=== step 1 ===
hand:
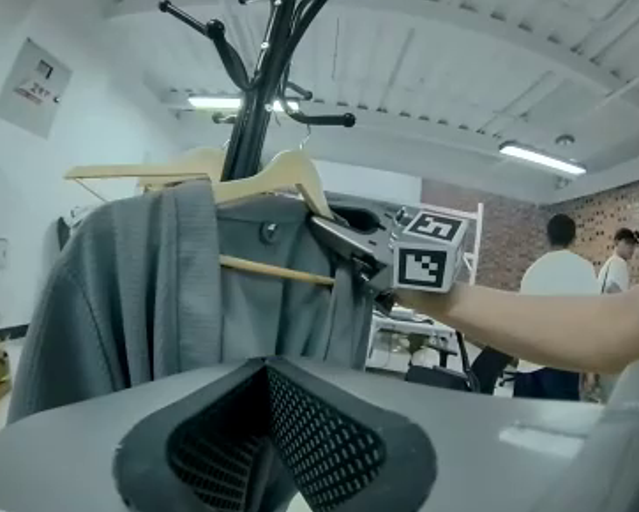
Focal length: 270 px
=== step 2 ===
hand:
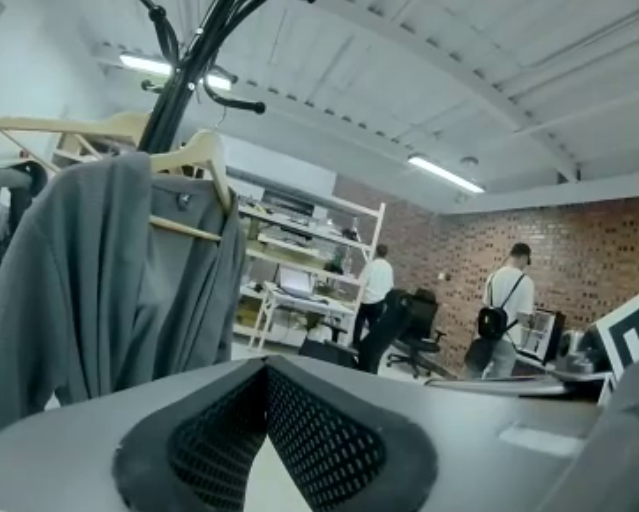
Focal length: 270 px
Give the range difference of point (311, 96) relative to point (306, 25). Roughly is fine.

My estimate is 1.0 m.

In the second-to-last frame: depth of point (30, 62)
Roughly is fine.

Somewhere near 0.8 m.

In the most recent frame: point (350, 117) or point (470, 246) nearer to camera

Point (350, 117) is nearer.

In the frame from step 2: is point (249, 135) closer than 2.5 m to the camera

no

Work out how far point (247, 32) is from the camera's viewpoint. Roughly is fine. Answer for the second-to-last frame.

Maybe 1.7 m.

